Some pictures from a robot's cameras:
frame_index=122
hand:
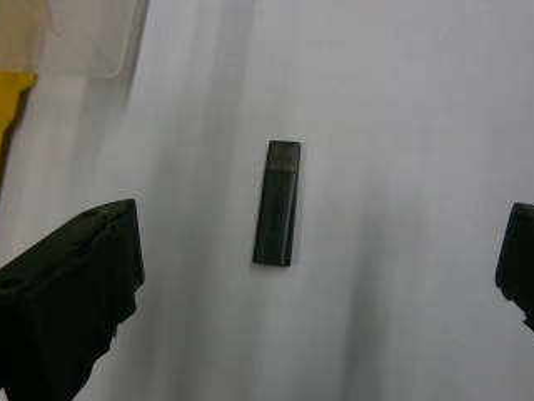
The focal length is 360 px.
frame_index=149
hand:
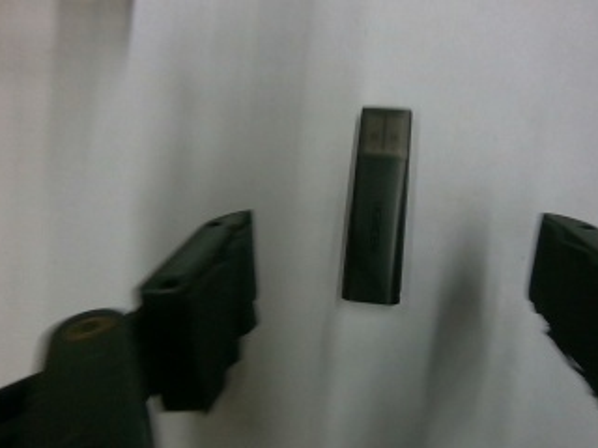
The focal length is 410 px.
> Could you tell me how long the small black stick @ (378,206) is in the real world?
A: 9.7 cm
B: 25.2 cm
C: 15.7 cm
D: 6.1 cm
D: 6.1 cm
